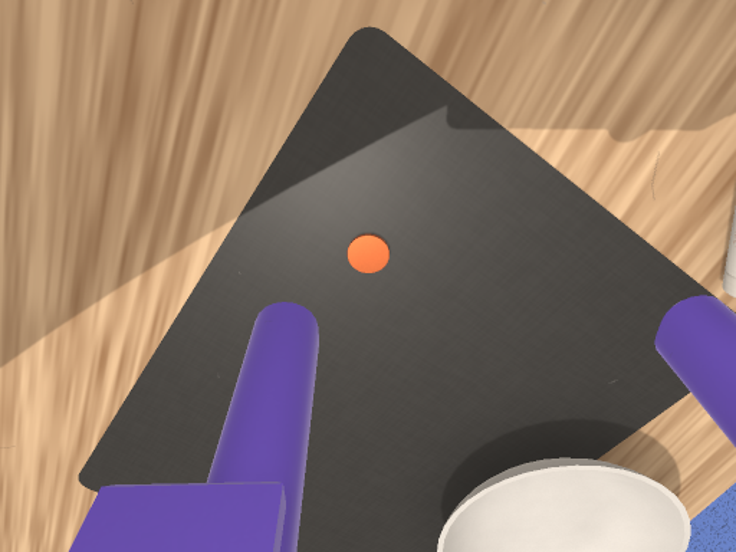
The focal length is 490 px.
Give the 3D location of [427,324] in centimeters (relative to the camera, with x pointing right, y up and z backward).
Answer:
(2.8, -2.2, -22.6)

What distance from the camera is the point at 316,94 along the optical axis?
0.585 feet

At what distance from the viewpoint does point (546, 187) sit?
0.193 meters

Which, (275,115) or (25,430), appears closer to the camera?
(275,115)

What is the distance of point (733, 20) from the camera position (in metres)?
0.164

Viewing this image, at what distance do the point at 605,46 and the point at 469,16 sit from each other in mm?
49

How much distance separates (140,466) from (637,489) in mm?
274

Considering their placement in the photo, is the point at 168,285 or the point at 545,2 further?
the point at 168,285

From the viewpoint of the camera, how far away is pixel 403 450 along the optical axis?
26.7cm

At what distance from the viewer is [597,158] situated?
187 mm

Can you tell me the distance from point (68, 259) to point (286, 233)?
99mm

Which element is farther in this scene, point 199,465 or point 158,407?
point 199,465

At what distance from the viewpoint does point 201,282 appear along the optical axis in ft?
0.717

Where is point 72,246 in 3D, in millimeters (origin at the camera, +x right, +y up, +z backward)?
(-129, 13, -212)

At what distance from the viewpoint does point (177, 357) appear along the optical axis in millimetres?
240

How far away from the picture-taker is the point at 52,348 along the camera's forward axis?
0.240m

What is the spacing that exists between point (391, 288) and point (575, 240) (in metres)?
0.080

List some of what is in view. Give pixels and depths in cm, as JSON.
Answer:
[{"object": "coin", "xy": [368, 253], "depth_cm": 20.7}, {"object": "bowl", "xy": [568, 512], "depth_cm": 28.2}]
